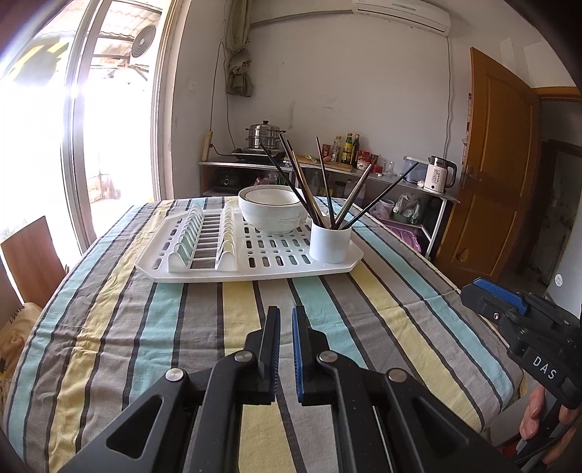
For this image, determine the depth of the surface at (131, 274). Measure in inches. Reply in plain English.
Around 11.9 inches.
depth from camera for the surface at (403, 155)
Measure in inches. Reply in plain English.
I'd estimate 57.9 inches.
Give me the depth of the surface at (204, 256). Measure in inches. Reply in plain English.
Roughly 14.3 inches from the viewpoint.
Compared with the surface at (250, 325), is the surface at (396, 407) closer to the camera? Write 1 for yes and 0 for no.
1
